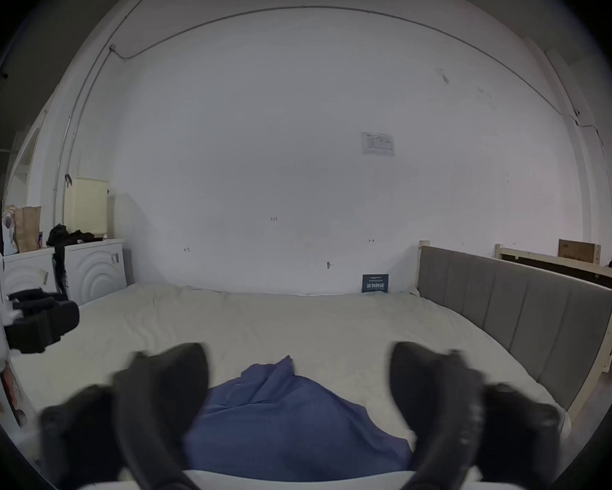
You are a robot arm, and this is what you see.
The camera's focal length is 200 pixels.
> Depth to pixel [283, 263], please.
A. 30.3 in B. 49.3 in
B
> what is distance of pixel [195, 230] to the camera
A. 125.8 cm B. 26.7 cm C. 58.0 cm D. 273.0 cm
A
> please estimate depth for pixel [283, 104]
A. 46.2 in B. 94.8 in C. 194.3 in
A
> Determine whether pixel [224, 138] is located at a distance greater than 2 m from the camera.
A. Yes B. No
B
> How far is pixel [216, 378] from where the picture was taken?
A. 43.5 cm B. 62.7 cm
A
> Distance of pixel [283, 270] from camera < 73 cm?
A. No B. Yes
A
